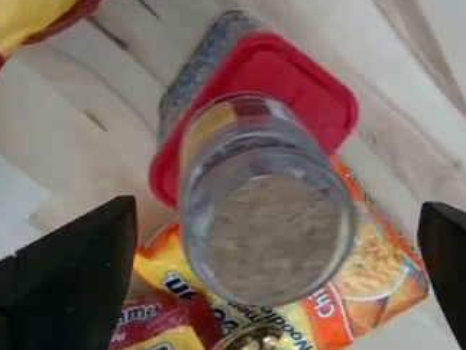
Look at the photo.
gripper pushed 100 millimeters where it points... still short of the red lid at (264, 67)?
No
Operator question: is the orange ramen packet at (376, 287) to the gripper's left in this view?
No
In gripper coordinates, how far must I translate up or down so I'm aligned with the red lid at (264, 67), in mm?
Up: 26 millimeters
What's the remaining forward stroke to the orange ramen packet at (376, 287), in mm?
104 millimeters
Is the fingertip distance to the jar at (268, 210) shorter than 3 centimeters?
Yes
